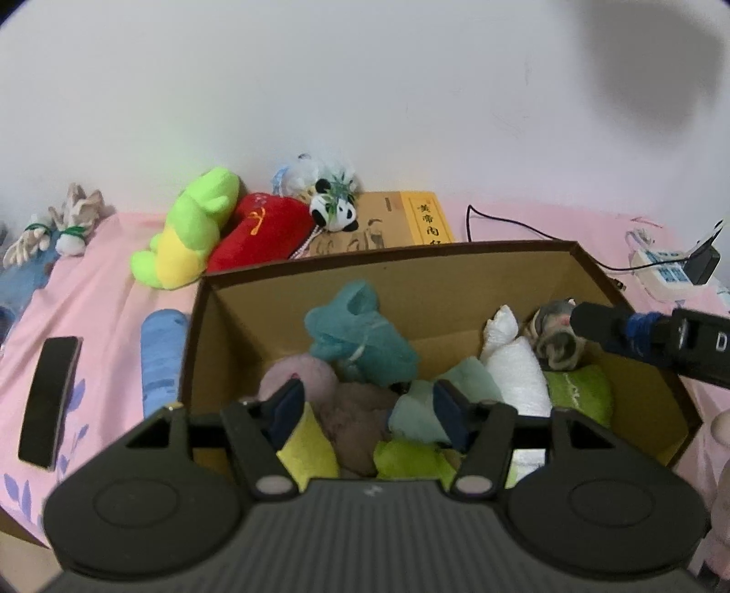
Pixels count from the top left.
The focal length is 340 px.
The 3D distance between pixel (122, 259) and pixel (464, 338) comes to 46 centimeters.
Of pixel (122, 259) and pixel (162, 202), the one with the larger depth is pixel (162, 202).
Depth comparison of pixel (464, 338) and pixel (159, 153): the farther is pixel (159, 153).
